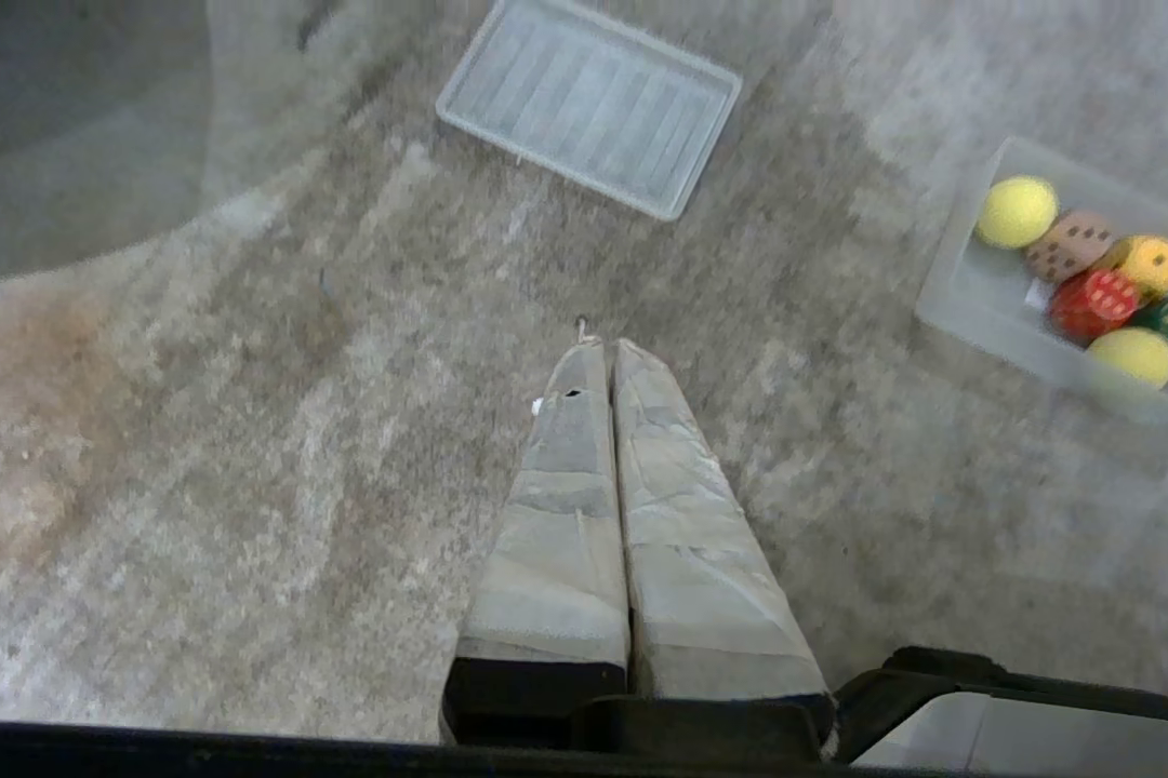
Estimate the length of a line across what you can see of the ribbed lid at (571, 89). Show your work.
Real size ~ 27.4 cm
Opposite edges: (471, 44), (710, 152)
Apparent size = sqrt((710 - 471)**2 + (152 - 44)**2) = 262 px
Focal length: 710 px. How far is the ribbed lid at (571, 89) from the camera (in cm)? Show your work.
Depth = focal length * real size / apparent size = 710 * 27.4 / 262 = 74.3 cm
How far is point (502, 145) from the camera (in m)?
0.71
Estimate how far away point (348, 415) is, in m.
0.65
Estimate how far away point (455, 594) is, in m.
0.62
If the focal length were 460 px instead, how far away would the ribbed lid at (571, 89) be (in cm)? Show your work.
Depth = focal length * real size / apparent size = 460 * 27.4 / 262 = 48.1 cm
